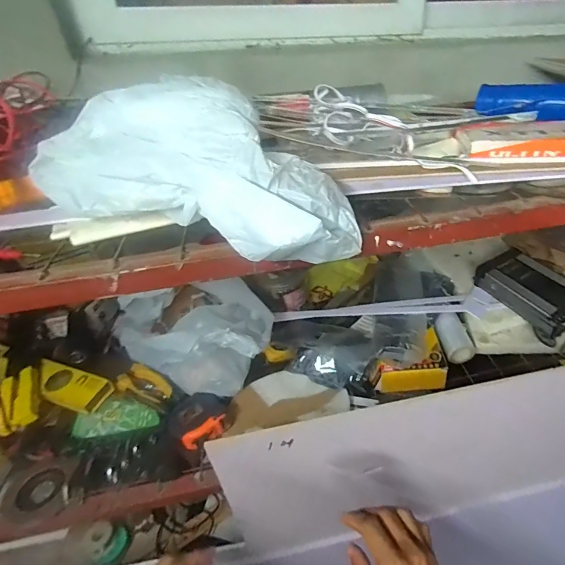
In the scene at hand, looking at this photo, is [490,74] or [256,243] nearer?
[256,243]

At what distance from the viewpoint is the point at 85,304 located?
0.77 metres

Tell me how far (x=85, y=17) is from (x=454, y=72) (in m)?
0.66

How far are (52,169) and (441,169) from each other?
381mm

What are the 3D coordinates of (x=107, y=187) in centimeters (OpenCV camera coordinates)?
(-14.7, -8.6, 36.4)

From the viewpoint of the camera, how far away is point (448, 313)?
0.69m

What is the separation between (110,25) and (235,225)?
617 millimetres

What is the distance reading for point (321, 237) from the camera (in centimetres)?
29.8

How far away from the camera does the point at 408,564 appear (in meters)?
0.38

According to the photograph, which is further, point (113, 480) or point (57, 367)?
point (57, 367)

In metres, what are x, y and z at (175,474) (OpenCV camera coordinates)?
(-0.141, 0.267, 0.610)

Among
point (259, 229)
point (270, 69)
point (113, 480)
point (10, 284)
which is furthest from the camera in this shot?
point (270, 69)

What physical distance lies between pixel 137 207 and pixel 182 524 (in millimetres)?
771

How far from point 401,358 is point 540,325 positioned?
0.28m

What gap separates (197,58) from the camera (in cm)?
70.7

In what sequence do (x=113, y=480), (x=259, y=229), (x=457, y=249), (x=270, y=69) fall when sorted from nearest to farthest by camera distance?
(x=259, y=229) < (x=113, y=480) < (x=270, y=69) < (x=457, y=249)

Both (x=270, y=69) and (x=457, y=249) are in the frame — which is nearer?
(x=270, y=69)

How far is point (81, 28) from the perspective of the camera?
684 mm

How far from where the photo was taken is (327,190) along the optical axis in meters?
0.33

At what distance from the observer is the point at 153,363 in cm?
68.4

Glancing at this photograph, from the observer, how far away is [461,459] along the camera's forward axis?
61.7 centimetres

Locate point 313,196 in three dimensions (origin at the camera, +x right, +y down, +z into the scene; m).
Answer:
(0.029, -0.073, 0.317)

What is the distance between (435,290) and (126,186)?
0.58 metres
